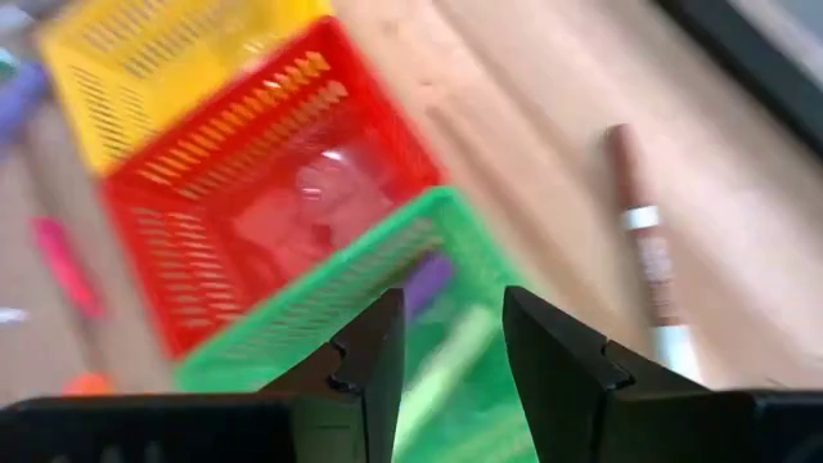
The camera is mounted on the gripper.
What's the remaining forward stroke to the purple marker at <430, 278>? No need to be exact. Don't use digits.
Nine centimetres
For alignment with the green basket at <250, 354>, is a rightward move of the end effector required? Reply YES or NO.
NO
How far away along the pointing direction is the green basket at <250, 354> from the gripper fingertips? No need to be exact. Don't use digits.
Eight centimetres
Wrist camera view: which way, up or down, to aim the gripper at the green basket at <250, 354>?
Down
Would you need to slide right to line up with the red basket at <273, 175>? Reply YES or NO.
NO
